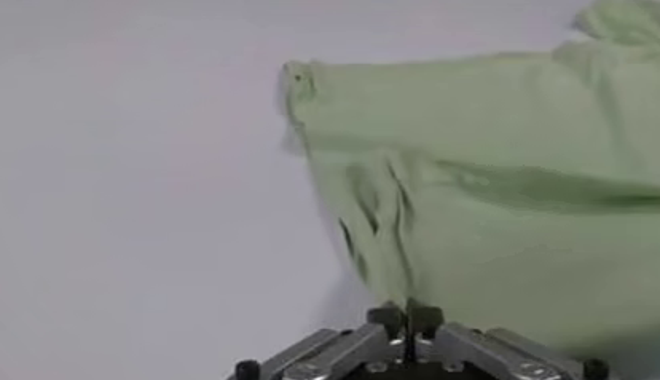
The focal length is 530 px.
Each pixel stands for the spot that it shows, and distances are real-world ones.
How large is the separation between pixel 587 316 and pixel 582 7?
0.488 metres

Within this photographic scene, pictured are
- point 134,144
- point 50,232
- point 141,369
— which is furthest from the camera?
point 134,144

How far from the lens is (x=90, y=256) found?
0.934 ft

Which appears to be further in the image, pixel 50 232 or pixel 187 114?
pixel 187 114

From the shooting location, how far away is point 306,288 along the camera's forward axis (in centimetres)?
26.9

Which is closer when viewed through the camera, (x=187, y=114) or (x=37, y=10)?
(x=187, y=114)

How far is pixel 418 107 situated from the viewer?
1.290ft

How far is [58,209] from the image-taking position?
0.312 m

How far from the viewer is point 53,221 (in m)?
0.305

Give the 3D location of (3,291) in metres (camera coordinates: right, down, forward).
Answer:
(-0.157, 0.049, 0.265)

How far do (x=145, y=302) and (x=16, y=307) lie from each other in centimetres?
5.9

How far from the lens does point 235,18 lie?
543mm

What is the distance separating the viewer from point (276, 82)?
1.444 ft

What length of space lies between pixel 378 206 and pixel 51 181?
0.201m

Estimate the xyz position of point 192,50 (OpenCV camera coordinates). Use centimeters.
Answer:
(-12.2, -12.5, 48.1)

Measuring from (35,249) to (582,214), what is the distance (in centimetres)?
29.9

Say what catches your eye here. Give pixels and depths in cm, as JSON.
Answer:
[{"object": "shirt", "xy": [579, 155], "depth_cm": 34.7}]

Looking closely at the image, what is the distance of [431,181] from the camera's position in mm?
308
